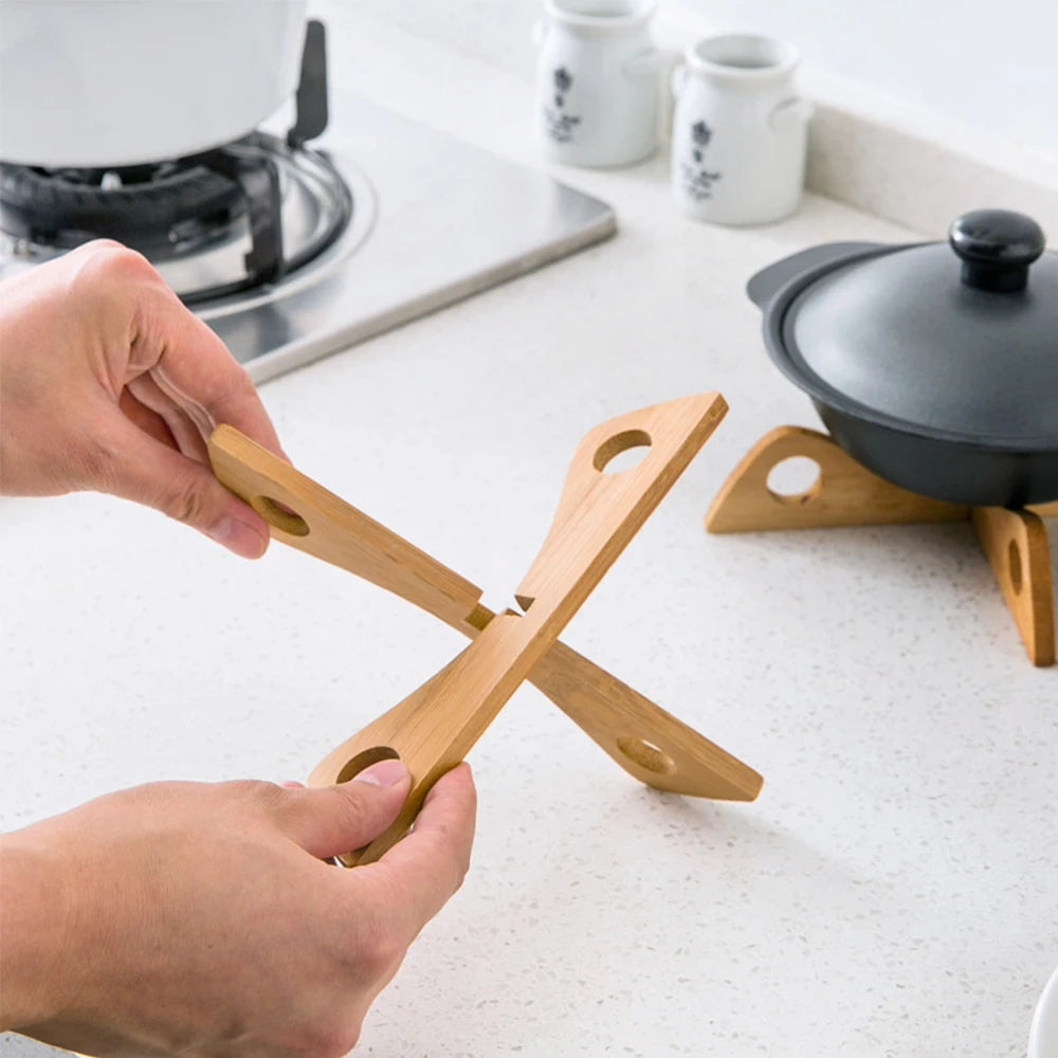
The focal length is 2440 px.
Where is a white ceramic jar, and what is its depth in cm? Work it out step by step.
Pixel: (737, 131)
Opposite edges: (737, 222), (740, 34)
Apparent span = sqrt((740 - 737)^2 + (222 - 34)^2) = 188 px
Physical span ≈ 10.0 cm
Distance = focal length * physical span / apparent span = 2440 * 10.0 / 188 = 129.8 cm
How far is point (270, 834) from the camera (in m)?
0.793
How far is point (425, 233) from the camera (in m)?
1.304
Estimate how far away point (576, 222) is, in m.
1.307
